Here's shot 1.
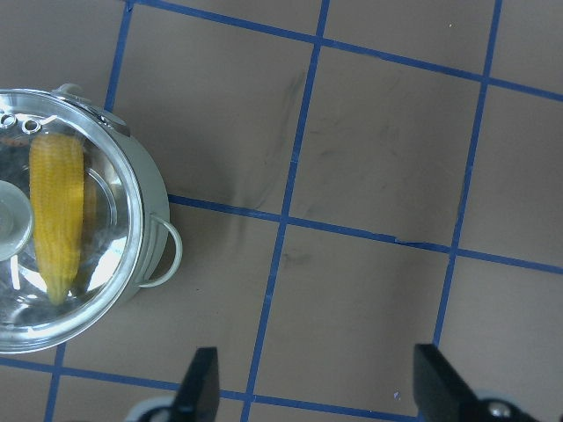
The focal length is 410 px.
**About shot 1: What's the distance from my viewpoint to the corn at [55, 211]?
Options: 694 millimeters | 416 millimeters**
416 millimeters

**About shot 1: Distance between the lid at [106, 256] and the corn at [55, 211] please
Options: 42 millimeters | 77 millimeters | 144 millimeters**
77 millimeters

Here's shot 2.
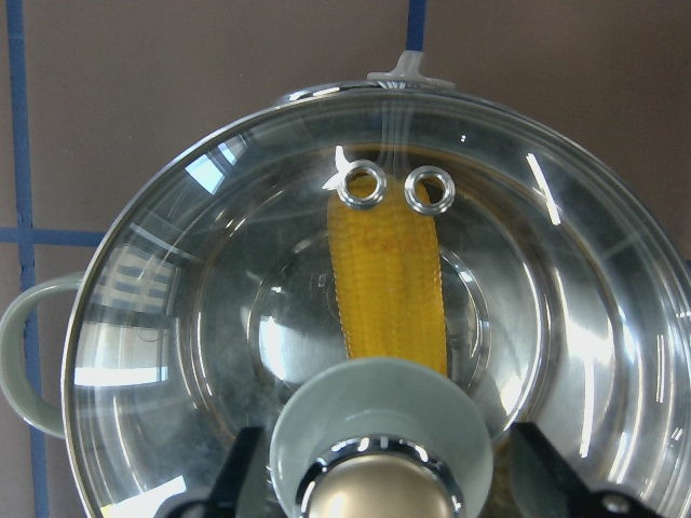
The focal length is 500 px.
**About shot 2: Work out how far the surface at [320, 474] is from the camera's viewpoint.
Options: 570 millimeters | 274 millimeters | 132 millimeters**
132 millimeters

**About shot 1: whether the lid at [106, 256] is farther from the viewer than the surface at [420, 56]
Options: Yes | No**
No

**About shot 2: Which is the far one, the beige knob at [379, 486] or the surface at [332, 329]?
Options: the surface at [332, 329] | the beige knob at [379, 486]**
the surface at [332, 329]

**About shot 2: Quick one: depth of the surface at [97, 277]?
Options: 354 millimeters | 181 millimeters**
181 millimeters

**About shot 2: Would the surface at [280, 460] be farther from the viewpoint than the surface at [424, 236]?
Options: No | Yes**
No

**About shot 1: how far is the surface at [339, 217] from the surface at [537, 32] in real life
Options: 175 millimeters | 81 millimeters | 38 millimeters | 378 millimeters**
378 millimeters

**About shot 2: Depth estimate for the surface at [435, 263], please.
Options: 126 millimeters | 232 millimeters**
232 millimeters

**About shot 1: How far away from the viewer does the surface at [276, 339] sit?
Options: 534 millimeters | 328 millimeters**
534 millimeters

